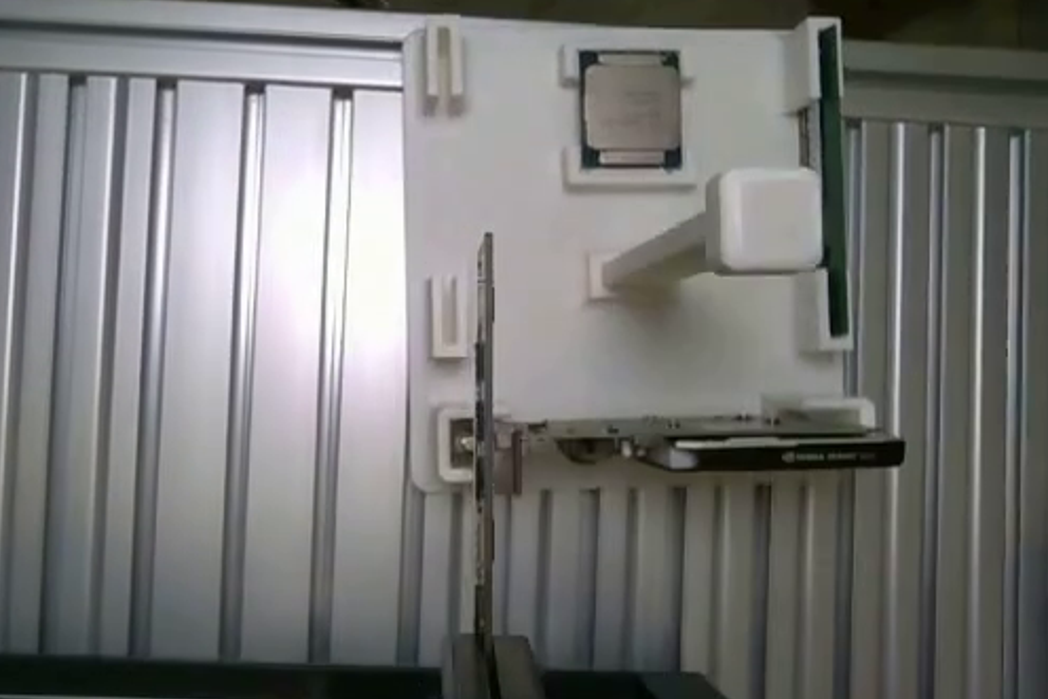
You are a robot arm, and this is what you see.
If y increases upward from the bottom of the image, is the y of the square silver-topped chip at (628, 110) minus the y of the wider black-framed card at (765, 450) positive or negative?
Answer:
Positive.
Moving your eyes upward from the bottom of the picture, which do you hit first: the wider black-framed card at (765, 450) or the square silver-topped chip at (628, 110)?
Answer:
The wider black-framed card.
